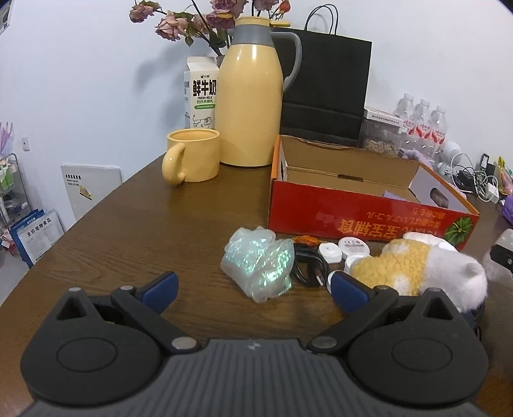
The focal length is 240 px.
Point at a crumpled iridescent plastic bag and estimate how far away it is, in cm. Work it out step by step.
Position in the image: (259, 262)
Edge pixels: (245, 294), (273, 232)
Size in the image = sqrt((273 - 245)^2 + (294 - 232)^2) = 68 px
True size ≈ 6.0 cm
Depth = focal length * true size / size in the image = 240 * 6.0 / 68 = 21.2 cm
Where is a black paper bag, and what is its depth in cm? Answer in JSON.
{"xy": [324, 86], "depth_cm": 50.9}
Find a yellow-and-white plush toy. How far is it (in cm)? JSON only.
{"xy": [416, 266], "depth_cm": 17.1}
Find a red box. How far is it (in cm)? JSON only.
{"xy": [352, 218], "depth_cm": 27.5}
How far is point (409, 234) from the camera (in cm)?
25.5
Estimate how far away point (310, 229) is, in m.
0.293
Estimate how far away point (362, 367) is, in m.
0.046
